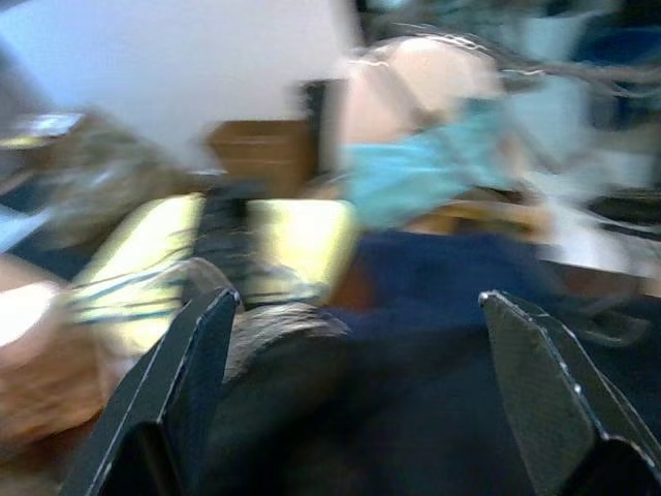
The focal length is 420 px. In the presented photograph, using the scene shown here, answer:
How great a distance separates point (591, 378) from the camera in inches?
2.85

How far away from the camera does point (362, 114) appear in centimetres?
87.8

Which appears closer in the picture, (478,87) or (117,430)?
(117,430)

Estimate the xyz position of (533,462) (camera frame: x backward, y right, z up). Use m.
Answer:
(-0.084, 0.039, -0.043)

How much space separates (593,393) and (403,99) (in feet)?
2.779

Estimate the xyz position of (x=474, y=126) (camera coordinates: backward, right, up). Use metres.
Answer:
(-0.808, 0.266, 0.224)

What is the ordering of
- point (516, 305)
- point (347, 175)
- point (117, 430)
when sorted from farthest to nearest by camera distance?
point (347, 175), point (516, 305), point (117, 430)

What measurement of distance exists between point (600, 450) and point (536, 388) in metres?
0.018

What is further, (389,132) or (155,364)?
(389,132)

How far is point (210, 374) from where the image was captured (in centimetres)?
8.7

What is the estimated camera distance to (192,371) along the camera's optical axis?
77 millimetres

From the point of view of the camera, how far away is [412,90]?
2.765ft

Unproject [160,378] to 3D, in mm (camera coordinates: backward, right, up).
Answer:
(-72, -30, -23)

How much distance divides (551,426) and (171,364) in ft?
0.227

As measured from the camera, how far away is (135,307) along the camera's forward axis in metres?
0.533

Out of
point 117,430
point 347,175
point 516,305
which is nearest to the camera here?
point 117,430

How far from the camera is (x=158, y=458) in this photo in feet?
0.222

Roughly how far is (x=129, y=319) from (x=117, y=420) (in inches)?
20.05

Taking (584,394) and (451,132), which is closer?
(584,394)

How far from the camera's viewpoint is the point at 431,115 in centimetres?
84.4

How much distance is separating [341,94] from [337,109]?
0.030 m

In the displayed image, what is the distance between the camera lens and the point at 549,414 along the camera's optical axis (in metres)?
0.077

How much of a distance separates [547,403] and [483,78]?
0.850 m
